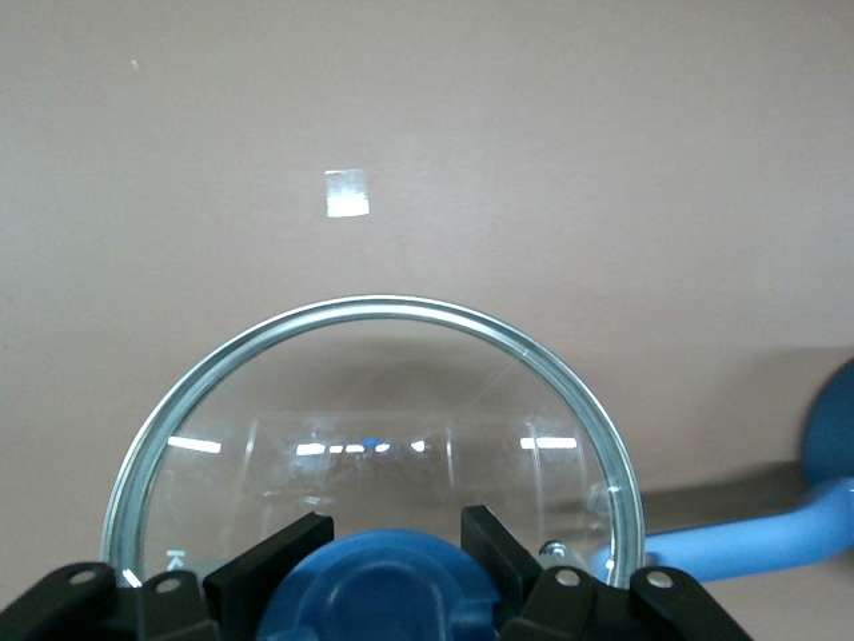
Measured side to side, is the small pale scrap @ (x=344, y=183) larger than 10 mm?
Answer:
Yep
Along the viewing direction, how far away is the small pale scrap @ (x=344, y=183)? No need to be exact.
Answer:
339 mm
